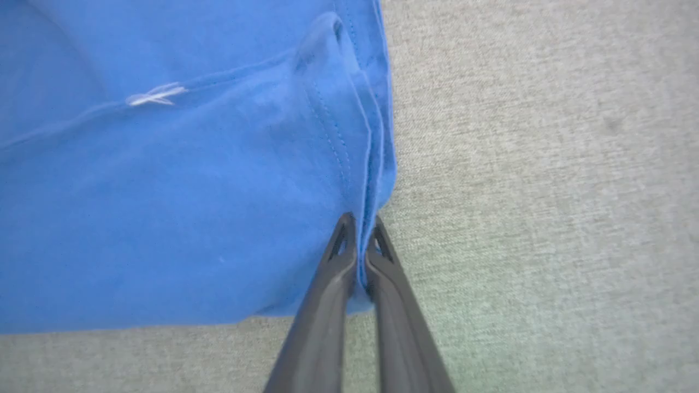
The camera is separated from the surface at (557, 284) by 9.6 cm.
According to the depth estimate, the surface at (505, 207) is 10.0 cm from the camera.
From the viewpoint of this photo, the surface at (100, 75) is 12.1 cm away.
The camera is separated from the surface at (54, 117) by 12.2 cm.
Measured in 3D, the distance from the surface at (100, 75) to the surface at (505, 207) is 18.7 cm.
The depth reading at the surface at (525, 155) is 10.2 cm.
